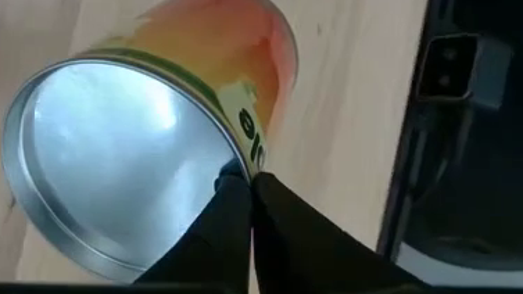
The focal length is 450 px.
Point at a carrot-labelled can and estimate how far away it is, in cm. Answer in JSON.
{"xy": [160, 107], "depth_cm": 11.6}
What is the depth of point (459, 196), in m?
0.451
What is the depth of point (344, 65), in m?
0.261
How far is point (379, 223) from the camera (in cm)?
26.7
